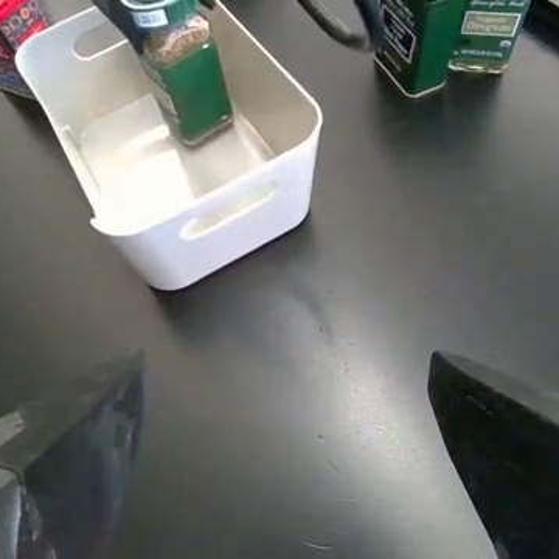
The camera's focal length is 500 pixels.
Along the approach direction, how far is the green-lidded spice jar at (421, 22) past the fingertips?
~26.8 centimeters
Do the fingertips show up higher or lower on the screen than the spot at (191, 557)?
higher
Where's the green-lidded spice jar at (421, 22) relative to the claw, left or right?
right
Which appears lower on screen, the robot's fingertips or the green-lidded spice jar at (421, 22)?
the robot's fingertips
